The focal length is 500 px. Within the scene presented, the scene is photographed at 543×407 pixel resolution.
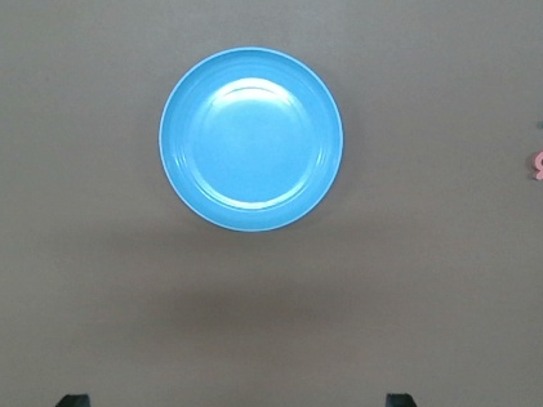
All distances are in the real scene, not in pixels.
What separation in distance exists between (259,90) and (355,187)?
15.4 centimetres

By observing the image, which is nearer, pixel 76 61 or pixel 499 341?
pixel 76 61

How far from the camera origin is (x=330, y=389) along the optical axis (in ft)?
2.035

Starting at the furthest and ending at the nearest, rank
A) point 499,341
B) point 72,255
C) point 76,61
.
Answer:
1. point 499,341
2. point 72,255
3. point 76,61

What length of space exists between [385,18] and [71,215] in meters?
0.414

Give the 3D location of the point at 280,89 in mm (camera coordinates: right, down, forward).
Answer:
(10, -124, 548)

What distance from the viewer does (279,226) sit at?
1.840 feet

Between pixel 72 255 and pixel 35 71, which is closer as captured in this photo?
pixel 35 71

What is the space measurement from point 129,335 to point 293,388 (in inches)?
8.35

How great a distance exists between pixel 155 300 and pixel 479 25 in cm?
48.3

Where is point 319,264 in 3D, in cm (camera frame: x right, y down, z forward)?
(5.6, 7.3, 59.2)

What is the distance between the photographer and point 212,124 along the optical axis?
55.2cm

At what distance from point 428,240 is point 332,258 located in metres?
0.117

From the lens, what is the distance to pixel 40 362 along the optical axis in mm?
600

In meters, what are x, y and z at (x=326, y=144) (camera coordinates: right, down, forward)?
(0.061, -0.065, 0.554)

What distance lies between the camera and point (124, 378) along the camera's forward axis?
1.993 ft

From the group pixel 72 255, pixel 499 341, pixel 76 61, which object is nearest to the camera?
pixel 76 61

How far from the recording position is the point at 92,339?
0.598 m

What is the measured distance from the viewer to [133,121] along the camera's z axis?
0.556m

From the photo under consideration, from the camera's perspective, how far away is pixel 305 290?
1.957 feet

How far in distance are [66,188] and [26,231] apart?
0.230 ft

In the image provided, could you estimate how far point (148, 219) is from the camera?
1.887ft

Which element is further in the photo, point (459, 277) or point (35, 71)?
point (459, 277)
